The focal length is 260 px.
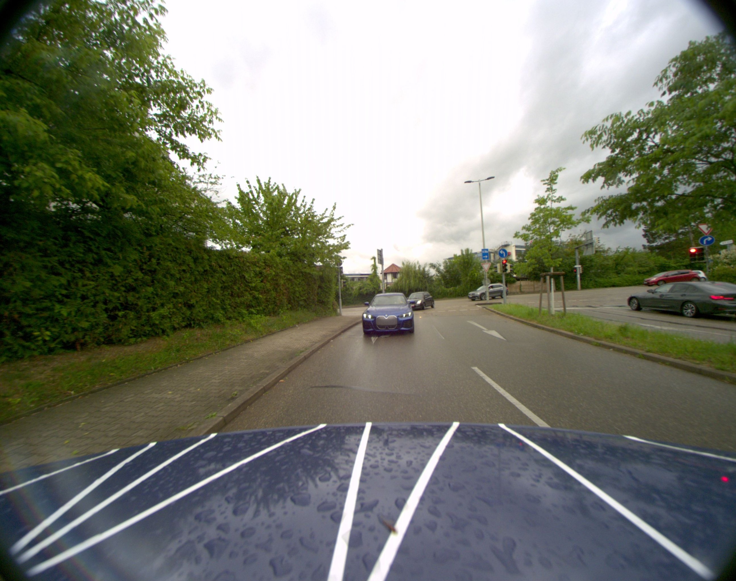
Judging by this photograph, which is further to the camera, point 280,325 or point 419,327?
point 419,327

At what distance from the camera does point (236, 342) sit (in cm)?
747

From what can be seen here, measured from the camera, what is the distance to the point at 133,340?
5333 millimetres

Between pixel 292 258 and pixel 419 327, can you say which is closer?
pixel 419 327

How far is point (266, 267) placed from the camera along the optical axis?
10.6 metres

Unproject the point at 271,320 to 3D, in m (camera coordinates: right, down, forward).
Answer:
(-4.10, 1.15, 10.76)

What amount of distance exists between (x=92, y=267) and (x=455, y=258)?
47.7 m

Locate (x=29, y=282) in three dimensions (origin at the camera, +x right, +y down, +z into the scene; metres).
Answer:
(-4.84, -0.15, 3.68)

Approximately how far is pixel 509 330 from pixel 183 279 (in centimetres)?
1038

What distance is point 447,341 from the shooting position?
26.6 ft

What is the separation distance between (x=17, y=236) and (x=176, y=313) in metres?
3.03

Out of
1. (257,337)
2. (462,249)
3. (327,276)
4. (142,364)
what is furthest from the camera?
(462,249)

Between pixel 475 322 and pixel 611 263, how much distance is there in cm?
3993

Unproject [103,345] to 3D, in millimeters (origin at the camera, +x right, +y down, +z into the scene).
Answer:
(-5100, 1001, 4964)

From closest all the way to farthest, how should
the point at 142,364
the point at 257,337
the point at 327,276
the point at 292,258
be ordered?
the point at 142,364 < the point at 257,337 < the point at 292,258 < the point at 327,276

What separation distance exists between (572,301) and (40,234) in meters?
25.5

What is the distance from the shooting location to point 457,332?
9.75m

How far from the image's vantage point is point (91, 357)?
4735mm

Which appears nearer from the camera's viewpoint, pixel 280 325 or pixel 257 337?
pixel 257 337

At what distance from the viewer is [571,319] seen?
365 inches

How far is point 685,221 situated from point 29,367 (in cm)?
1080

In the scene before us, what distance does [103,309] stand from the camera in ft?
15.8

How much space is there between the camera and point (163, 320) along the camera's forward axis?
19.4ft
